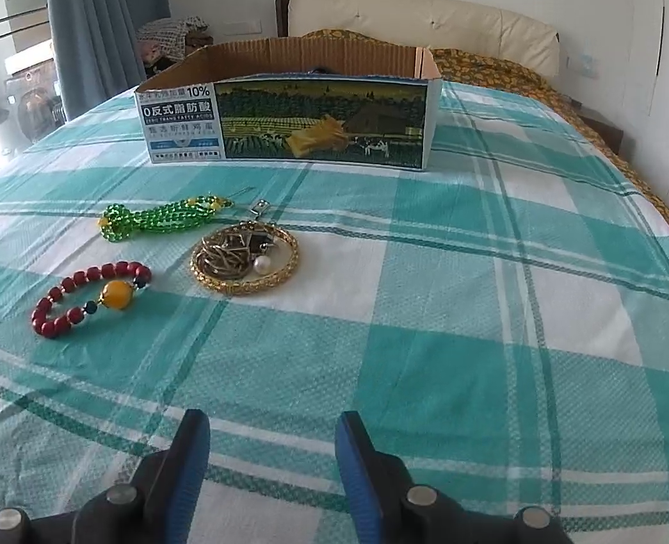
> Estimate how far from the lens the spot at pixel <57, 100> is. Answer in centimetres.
Approximately 166.1 cm.
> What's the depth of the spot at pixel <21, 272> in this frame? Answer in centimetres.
Somewhere near 22.8 cm.
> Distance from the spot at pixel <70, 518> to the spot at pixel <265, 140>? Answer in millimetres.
~338 mm
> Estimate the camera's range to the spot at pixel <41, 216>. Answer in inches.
The camera is 11.6 in from the spot at pixel <41, 216>.
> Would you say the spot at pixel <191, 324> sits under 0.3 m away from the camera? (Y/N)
Y
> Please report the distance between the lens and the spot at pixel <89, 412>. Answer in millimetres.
The spot at pixel <89, 412> sits about 148 mm away.
